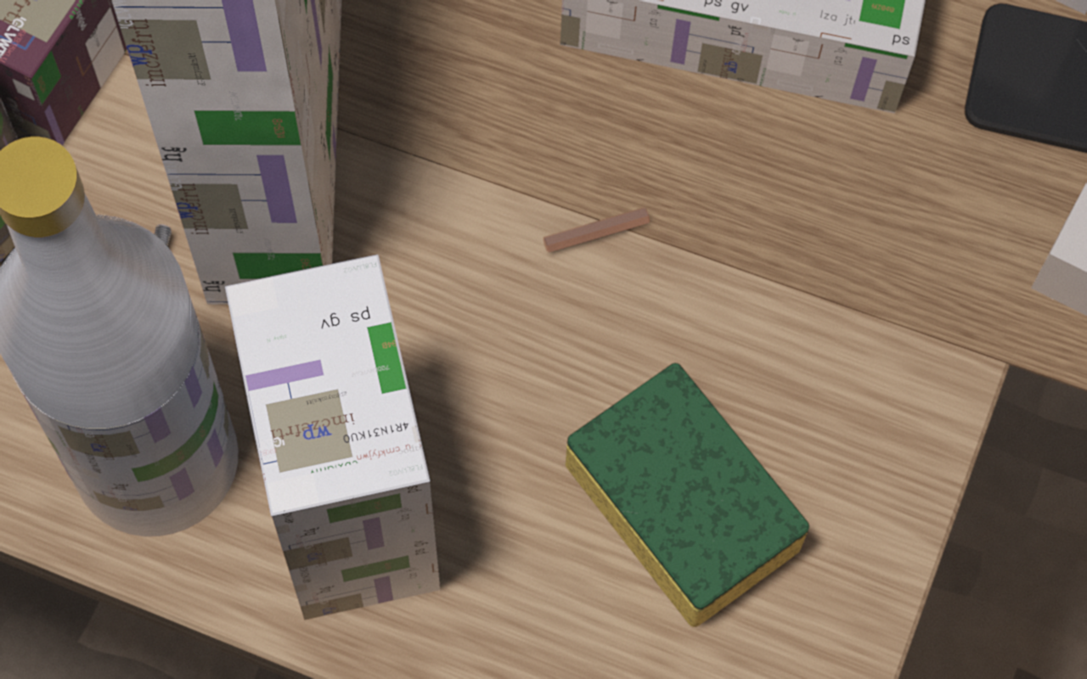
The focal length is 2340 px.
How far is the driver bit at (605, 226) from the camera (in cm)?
113.7
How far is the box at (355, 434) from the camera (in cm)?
91.2
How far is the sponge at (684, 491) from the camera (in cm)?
103.2
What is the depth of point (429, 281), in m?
1.11
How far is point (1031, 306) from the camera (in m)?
1.10
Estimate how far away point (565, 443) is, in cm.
107.9
